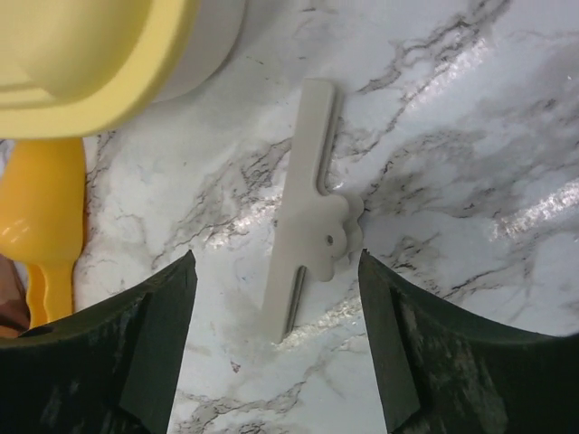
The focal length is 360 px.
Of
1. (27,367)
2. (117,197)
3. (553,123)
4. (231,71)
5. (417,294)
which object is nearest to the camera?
(27,367)

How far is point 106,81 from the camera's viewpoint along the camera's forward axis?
128 millimetres

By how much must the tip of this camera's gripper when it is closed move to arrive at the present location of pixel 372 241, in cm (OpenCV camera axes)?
(4.9, -0.7, 4.0)

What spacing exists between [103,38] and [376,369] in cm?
14.7

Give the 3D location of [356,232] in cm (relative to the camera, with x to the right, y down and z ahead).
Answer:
(3.4, 0.7, 18.5)

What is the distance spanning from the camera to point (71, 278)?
10.71 inches

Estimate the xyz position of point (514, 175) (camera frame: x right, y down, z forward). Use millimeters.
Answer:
(102, -20, 161)

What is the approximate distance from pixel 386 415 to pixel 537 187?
0.121 m

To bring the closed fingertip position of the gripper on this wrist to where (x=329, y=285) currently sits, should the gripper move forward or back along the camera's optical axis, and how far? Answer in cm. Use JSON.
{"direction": "forward", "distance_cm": 5.3}

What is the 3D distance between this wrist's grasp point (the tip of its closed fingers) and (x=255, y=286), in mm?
75

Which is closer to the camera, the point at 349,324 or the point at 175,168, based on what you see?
the point at 349,324

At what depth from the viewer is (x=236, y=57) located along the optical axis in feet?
0.645

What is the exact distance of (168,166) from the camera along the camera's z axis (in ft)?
0.740

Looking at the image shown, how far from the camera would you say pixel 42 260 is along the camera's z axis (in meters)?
0.243

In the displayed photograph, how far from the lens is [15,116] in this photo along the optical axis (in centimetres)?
14.6

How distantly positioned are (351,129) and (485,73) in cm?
6.4

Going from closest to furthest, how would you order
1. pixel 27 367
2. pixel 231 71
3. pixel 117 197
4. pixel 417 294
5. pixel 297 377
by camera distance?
pixel 27 367, pixel 417 294, pixel 231 71, pixel 297 377, pixel 117 197

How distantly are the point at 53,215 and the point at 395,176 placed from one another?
219mm

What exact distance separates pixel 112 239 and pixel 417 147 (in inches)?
8.35

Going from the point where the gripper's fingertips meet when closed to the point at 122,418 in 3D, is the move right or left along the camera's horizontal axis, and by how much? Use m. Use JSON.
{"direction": "left", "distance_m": 0.035}

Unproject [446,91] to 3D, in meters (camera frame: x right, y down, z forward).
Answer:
(0.072, -0.059, 0.165)

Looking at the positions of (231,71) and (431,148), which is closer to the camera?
(431,148)

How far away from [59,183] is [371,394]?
24.1 cm

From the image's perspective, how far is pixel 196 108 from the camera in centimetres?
21.1

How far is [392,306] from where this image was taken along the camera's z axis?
10.4cm

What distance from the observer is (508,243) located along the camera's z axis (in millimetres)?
167

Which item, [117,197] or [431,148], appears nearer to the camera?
[431,148]
